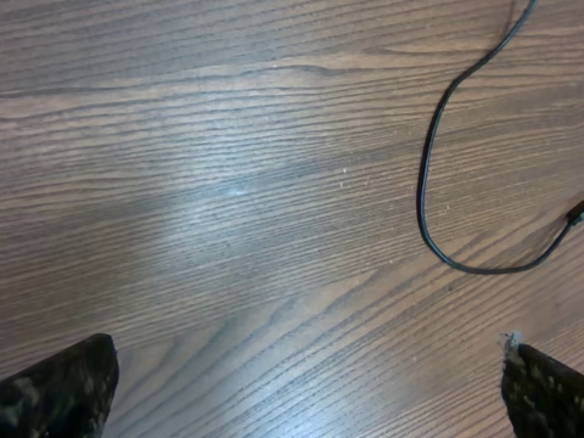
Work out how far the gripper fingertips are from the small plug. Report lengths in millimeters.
383 millimetres.
